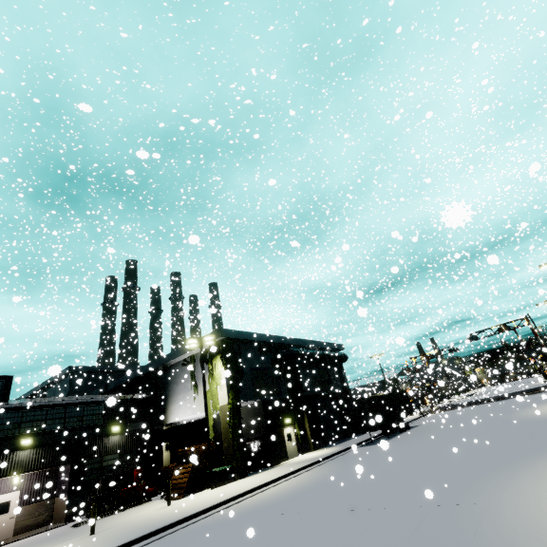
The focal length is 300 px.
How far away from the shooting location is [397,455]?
1823 cm

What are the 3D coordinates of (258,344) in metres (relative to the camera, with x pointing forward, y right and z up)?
(29.70, -1.35, -7.00)

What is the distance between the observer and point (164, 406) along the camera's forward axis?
29173mm

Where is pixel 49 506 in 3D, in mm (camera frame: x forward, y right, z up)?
(22617, -15814, -16650)

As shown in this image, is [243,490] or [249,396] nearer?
[243,490]

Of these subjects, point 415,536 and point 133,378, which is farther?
point 133,378

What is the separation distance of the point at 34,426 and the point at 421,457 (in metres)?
25.4

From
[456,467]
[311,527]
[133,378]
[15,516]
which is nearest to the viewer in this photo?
[311,527]

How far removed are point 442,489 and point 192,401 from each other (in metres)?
21.4

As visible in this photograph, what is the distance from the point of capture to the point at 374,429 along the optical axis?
86.1ft

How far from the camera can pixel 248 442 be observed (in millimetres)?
26202

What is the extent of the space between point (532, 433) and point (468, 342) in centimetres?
985

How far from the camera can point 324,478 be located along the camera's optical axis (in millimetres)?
16671

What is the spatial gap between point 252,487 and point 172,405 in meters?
14.0

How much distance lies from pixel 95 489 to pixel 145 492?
3697 mm

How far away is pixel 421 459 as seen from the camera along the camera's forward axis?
15572 millimetres

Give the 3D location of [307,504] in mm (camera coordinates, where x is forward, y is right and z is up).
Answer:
(12227, 1361, -9183)

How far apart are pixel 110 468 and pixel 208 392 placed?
909 centimetres

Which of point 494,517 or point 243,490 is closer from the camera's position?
point 494,517

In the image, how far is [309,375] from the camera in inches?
1349

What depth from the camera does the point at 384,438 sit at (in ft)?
94.0

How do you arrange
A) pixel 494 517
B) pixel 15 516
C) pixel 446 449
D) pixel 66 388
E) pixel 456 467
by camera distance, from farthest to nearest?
pixel 66 388 > pixel 15 516 > pixel 446 449 > pixel 456 467 > pixel 494 517

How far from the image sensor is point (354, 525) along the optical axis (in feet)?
28.9
